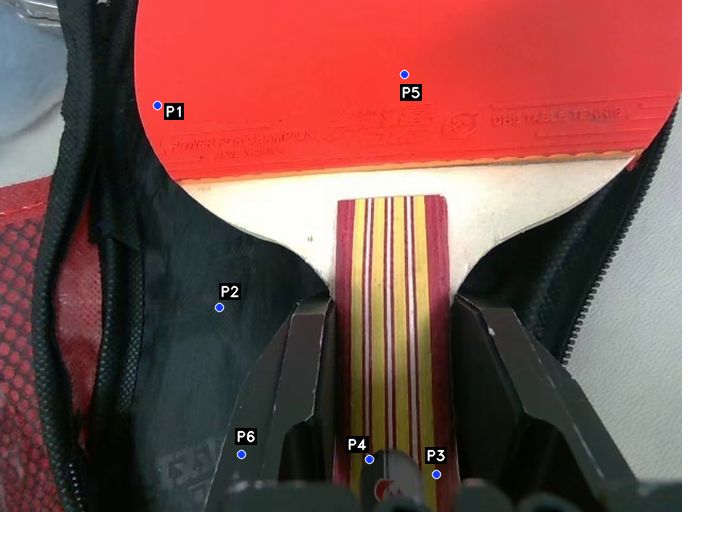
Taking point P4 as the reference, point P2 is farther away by 2 in.
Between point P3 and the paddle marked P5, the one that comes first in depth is point P3.
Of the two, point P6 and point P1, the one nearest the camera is point P6.
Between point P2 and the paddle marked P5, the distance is 3 in.
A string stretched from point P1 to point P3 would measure 4 in.
